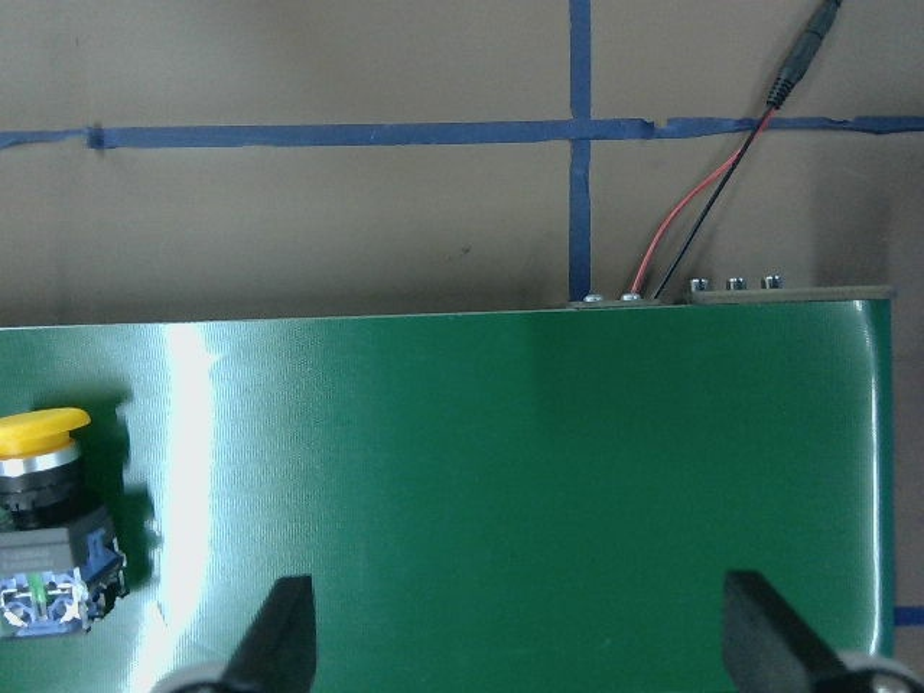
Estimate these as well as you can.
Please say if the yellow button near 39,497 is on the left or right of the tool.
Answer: left
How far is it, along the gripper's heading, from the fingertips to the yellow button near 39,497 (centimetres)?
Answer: 8.6
